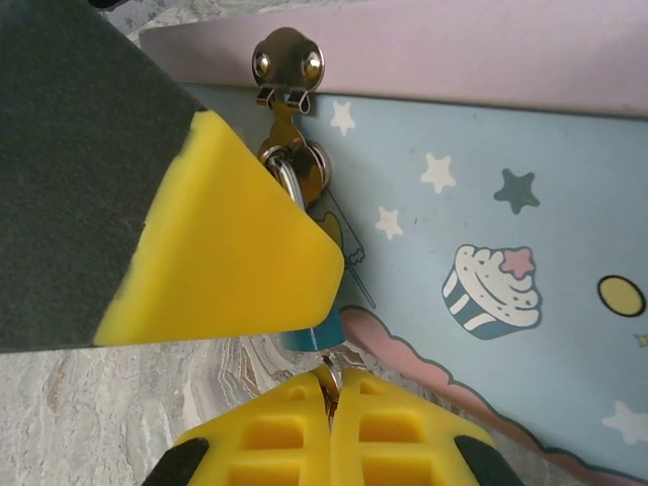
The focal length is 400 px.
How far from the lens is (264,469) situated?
0.06 meters

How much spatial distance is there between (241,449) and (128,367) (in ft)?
0.59

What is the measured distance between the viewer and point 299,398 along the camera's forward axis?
3.16 inches

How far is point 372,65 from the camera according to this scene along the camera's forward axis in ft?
0.21

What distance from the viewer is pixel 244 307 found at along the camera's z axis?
6.3cm

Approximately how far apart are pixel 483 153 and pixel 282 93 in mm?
43

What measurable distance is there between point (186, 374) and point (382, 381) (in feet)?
0.48

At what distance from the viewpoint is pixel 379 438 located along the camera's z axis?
0.07m

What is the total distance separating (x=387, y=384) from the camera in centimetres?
8.3

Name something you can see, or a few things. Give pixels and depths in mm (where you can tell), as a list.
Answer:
- key [326, 367]: 89 mm
- cartoon-printed tin [486, 182]
- marble-patterned table [81, 425]: 200 mm
- padlock [316, 336]: 79 mm

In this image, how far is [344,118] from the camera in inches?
2.96

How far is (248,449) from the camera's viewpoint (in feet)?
0.22

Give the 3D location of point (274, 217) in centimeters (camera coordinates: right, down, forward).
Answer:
(-0.8, -0.4, 6.5)

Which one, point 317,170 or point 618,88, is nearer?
point 618,88

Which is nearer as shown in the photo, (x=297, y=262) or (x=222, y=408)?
(x=297, y=262)

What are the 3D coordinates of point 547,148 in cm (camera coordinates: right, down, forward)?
(3.1, -1.3, 5.5)

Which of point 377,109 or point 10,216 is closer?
point 10,216
